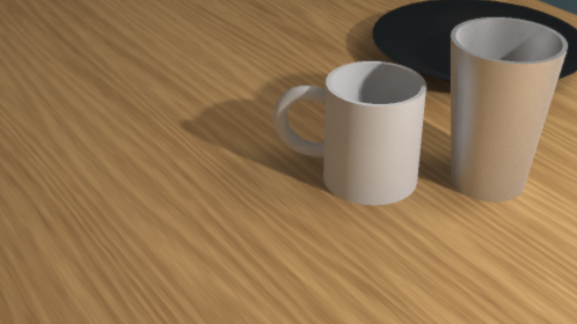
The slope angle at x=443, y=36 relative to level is 2°.
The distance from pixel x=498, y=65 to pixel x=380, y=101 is 0.108 metres.
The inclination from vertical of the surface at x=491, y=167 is 6°.
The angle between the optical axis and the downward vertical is 58°.
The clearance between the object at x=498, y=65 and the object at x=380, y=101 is 0.016 metres.
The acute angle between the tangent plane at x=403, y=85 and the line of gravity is 0°.
